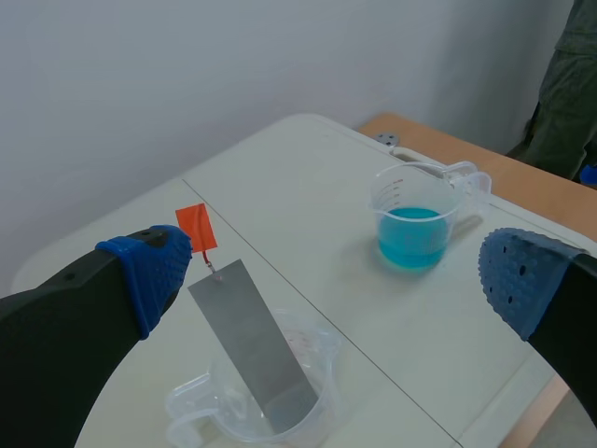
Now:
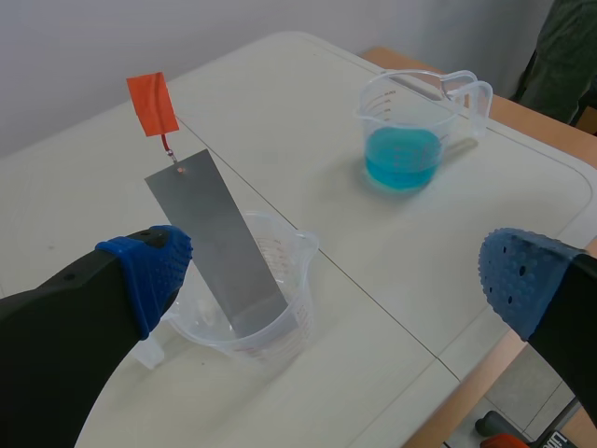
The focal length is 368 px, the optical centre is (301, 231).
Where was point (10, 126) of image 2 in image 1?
[56, 210]
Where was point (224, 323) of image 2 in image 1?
[255, 412]
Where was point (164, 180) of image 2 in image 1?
[204, 288]
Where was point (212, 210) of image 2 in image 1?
[245, 310]
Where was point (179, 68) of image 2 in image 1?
[204, 148]
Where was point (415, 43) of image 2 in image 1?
[420, 105]
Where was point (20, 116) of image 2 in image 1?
[64, 201]
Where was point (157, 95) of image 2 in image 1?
[200, 223]
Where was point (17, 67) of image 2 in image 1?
[65, 161]
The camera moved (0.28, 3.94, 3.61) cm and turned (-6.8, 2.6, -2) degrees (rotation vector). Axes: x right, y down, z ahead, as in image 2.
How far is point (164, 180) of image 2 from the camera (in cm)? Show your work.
Same point in image 1: (204, 288)
Lens distortion: small
Without the rotation = (204, 288) rotated by (6.8, -2.6, 2) degrees = (186, 241)
Shift in y = 241 - 180 = 61 px
Pixels from centre = 241 - 231 = 10 px
Depth = (focal length * move down - pixels from centre * move ahead) / shift = (368 * 3.94 - 10 * 3.61) / 61 = (1449.92 - 36.1) / 61 = 1413.82 / 61 = 23.2 cm
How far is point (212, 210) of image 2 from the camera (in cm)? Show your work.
Same point in image 1: (245, 310)
Lens distortion: small
Without the rotation = (245, 310) rotated by (6.8, -2.6, 2) degrees = (227, 263)
Shift in y = 263 - 210 = 53 px
Pixels from centre = 263 - 231 = 32 px
Depth = (focal length * move down - pixels from centre * move ahead) / shift = (368 * 3.94 - 32 * 3.61) / 53 = (1449.92 - 115.52) / 53 = 1334.4 / 53 = 25.2 cm
